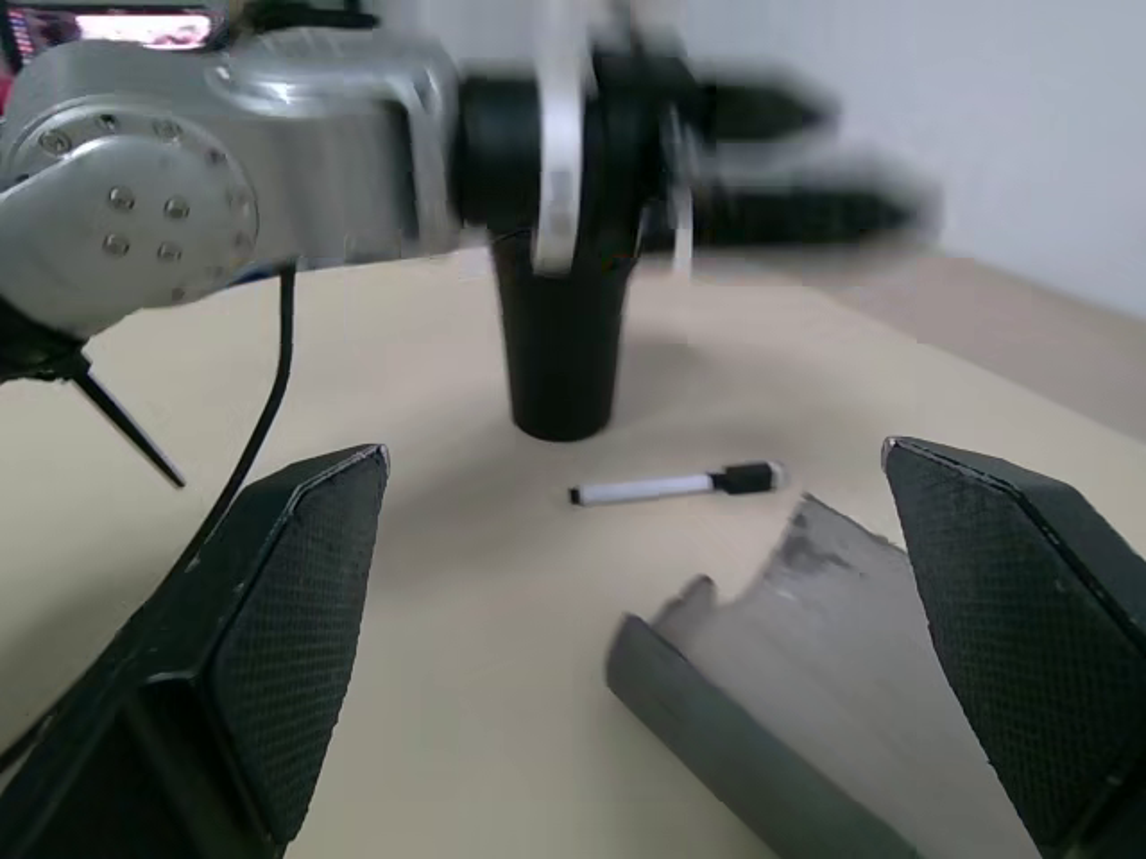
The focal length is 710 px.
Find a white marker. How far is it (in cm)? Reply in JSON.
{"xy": [749, 478], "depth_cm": 34.1}
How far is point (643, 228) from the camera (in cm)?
22.6
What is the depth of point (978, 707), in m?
0.077
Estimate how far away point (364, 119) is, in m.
0.196
